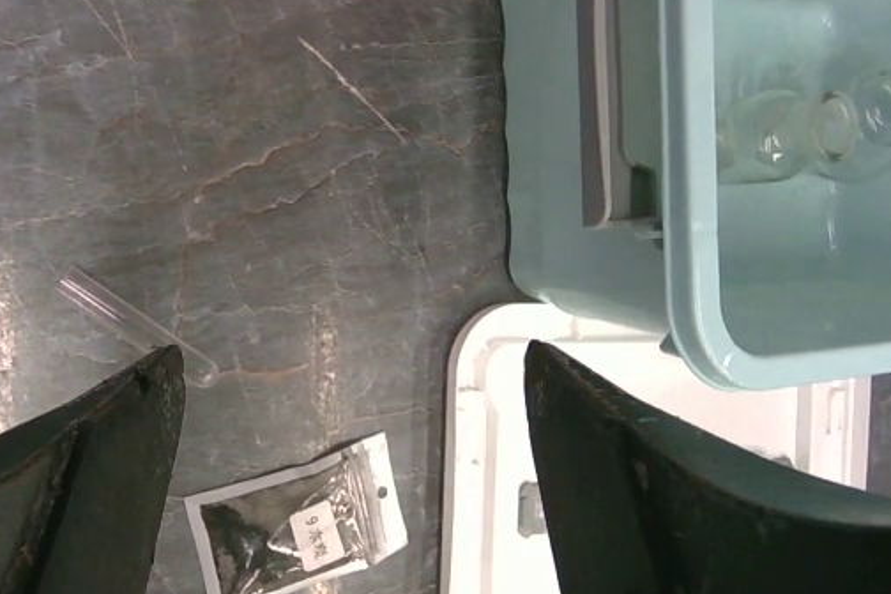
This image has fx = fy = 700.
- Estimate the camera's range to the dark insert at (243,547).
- Its depth is about 30.9 cm.
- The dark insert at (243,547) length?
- Around 6.7 cm long.
